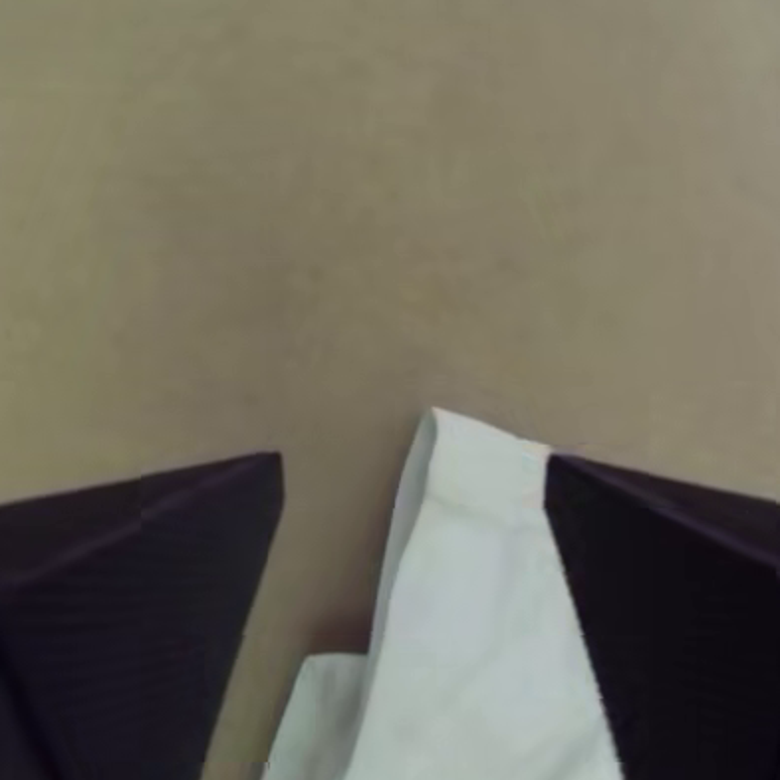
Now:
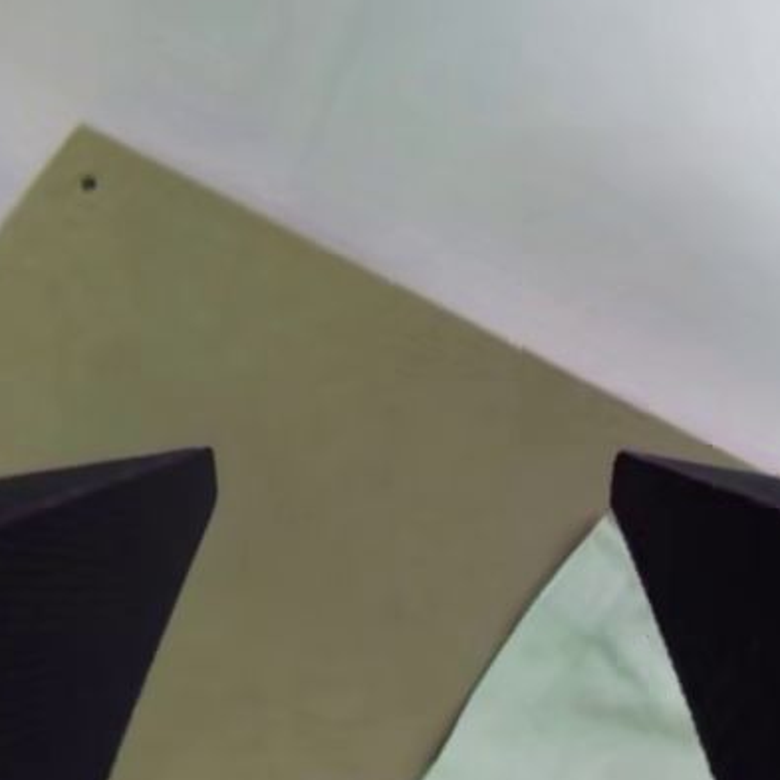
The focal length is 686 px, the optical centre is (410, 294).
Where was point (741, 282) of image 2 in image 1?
out of view
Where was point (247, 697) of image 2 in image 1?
[504, 281]
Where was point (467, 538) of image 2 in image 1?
[679, 75]
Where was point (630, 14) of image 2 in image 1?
out of view
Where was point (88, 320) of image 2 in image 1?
out of view
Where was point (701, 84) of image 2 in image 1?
out of view
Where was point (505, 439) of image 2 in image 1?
out of view
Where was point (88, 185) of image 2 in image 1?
out of view
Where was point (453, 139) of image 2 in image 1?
out of view
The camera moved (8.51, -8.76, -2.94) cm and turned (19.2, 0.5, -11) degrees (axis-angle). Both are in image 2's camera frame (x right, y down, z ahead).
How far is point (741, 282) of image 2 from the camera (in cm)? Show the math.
Same point in image 1: out of view, so can't triangulate
Depth by eye ~ 30.2 cm
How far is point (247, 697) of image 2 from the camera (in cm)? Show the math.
Same point in image 1: (504, 281)
Lens distortion: too large to triangulate
Depth by eye ~ 23.1 cm
